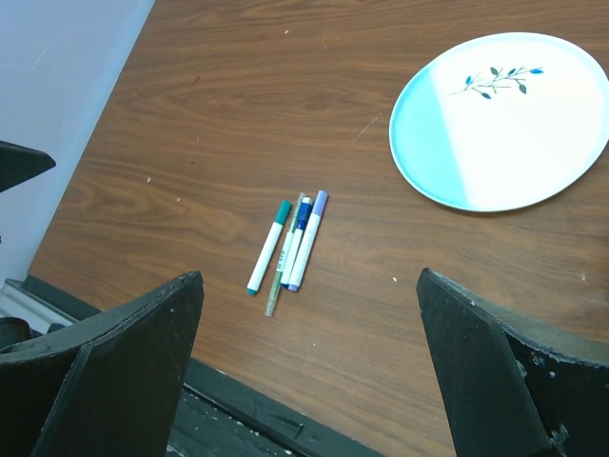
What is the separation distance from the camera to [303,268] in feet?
1.422

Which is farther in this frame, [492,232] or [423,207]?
[423,207]

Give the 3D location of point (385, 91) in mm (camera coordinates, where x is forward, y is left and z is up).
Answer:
(465, -92, 177)

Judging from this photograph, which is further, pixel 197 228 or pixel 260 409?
pixel 197 228

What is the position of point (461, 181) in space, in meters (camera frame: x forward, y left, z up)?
(0.382, -0.152, 0.054)

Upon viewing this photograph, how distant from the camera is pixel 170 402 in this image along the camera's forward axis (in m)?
0.117

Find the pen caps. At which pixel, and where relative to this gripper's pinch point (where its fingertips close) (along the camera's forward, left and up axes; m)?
(282, 211), offset (0.315, 0.036, 0.046)

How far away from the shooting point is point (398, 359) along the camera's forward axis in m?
0.363

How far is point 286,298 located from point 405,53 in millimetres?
338

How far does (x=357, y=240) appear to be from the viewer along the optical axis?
42.0 centimetres

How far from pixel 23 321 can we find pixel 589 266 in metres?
0.622

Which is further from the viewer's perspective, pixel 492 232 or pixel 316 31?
pixel 316 31

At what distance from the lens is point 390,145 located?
42.1 cm

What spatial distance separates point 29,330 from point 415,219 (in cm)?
48.9

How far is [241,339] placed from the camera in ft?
1.460

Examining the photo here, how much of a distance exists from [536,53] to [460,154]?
0.132 metres

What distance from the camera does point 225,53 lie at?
0.629 metres

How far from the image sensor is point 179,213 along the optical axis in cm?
55.6
